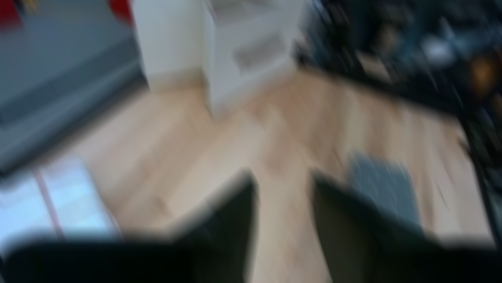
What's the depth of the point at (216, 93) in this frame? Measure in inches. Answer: 19.8 in
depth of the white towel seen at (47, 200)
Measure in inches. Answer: 11.8 in
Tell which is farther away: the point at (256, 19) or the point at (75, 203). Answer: The point at (256, 19)
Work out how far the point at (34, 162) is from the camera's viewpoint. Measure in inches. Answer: 15.6 in
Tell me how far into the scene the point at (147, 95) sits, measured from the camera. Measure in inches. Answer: 21.8 in
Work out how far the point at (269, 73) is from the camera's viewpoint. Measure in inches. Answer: 24.0 in
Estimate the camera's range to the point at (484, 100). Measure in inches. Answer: 23.1 in
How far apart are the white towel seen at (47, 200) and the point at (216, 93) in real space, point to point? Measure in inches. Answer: 12.4 in
